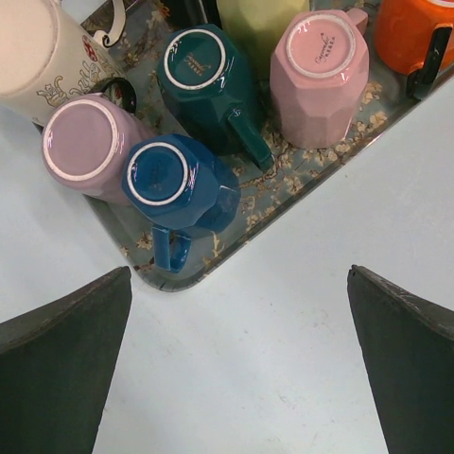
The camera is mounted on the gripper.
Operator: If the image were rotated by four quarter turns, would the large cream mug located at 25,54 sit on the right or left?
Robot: left
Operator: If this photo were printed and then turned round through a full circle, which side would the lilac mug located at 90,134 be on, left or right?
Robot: left
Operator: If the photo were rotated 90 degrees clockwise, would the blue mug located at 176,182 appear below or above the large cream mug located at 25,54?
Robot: below
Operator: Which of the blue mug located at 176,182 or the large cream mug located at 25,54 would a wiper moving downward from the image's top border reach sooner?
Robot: the large cream mug
